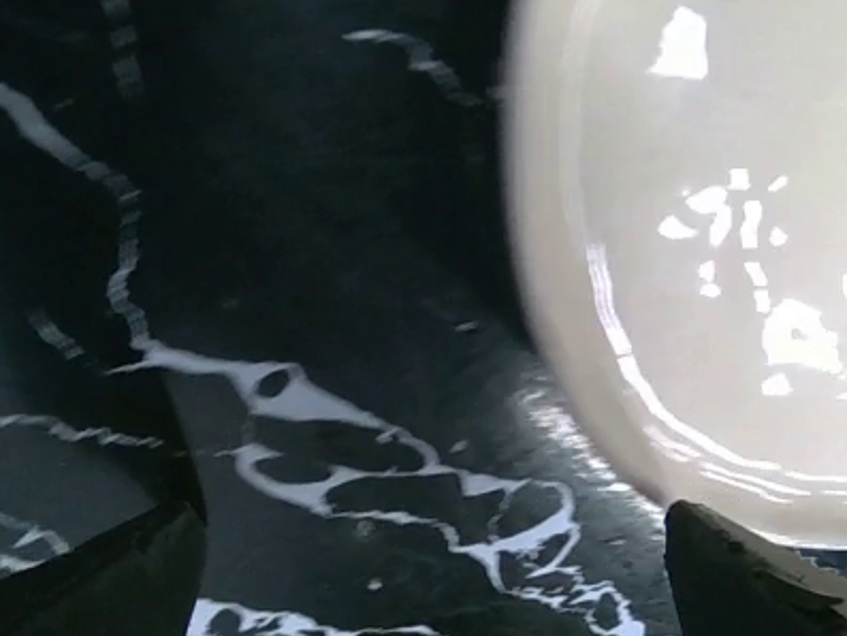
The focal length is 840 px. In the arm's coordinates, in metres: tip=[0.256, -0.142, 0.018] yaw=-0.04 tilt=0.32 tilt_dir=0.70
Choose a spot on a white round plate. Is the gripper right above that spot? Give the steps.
White round plate: at (811, 141)
Spot straight below the gripper: (415, 474)
Offset right in the picture ~ 0.063 m
Offset up in the picture ~ 0.062 m
Picture right, in the arm's axes = (cos(yaw), sin(yaw)) = (cos(-0.04), sin(-0.04)) = (0.999, -0.040)
Picture up, in the arm's axes = (-sin(yaw), cos(yaw)) = (0.040, 0.999)
Move = offset right * picture right + offset up * picture up = 0.063 * (0.999, -0.040) + 0.062 * (0.040, 0.999) = (0.065, 0.059) m
New position = tip + move = (0.256, -0.142) + (0.065, 0.059) = (0.321, -0.083) m
Length of the move = sqrt(0.065**2 + 0.059**2) = 0.088 m
Lined up (within 0.02 m)? 0.088 >= 0.02, so no
